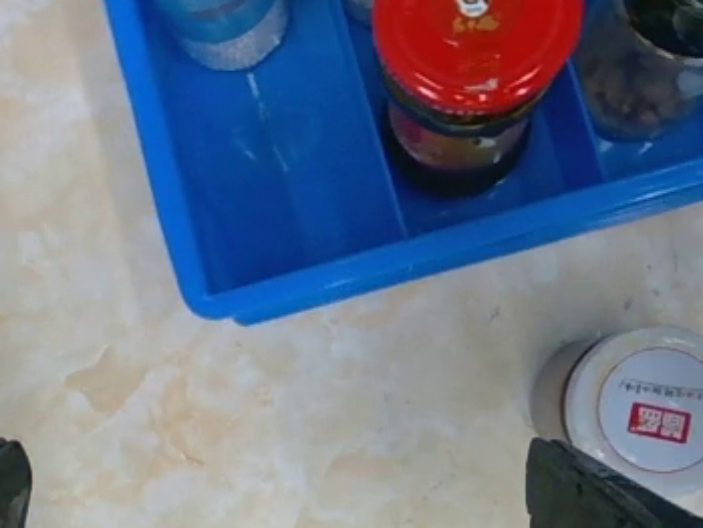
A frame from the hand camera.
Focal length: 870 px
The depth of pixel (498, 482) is 40.6 centimeters.
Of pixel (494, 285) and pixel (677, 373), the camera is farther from pixel (494, 285).
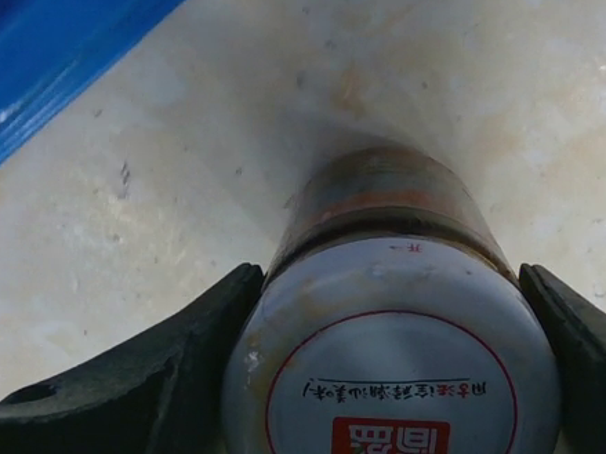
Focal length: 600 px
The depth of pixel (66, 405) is 7.1 centimeters.
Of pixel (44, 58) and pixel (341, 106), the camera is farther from pixel (341, 106).
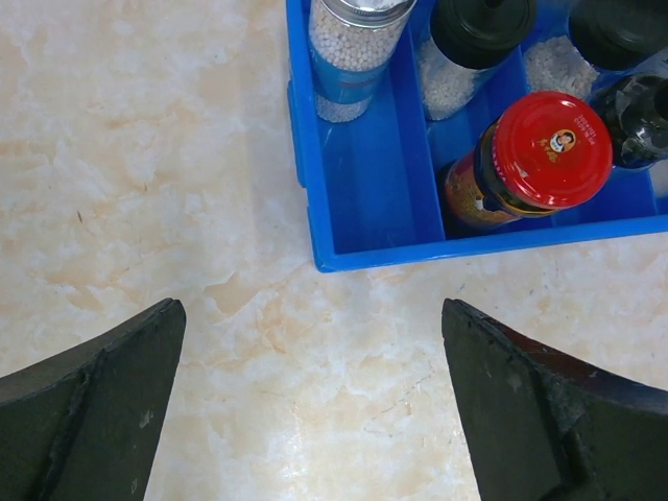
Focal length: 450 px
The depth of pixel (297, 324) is 36.0 centimeters.
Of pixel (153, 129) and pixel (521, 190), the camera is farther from pixel (153, 129).
